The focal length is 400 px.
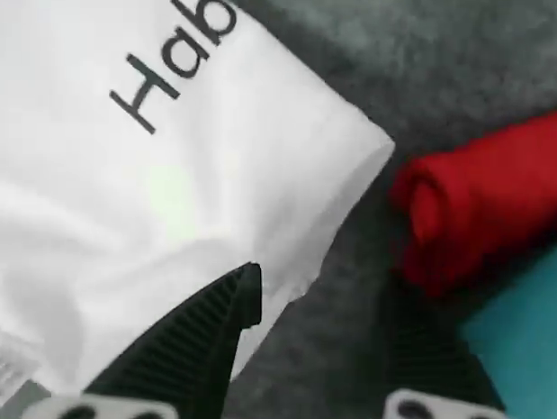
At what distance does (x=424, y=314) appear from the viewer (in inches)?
4.04

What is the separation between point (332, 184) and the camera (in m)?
0.14

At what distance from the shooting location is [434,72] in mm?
161

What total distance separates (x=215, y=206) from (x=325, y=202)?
0.04 m

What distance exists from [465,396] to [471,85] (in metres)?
0.13

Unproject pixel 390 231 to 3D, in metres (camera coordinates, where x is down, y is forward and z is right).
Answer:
(0.009, 0.172, 0.048)

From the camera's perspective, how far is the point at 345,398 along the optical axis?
0.616 feet

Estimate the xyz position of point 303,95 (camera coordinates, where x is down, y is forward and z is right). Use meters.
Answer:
(-0.039, 0.138, 0.009)

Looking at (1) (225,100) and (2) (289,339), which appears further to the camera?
(2) (289,339)

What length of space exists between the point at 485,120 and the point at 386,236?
0.06 meters

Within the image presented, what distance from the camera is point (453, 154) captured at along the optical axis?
144 mm

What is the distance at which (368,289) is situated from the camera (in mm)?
177

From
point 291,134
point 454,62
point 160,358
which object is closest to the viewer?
point 160,358

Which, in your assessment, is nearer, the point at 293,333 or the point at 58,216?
the point at 58,216

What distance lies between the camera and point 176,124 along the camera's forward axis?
14.9 centimetres

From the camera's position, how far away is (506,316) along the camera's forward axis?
119 mm

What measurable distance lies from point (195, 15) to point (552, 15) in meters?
0.14

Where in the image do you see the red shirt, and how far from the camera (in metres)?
(479, 200), 0.137 metres
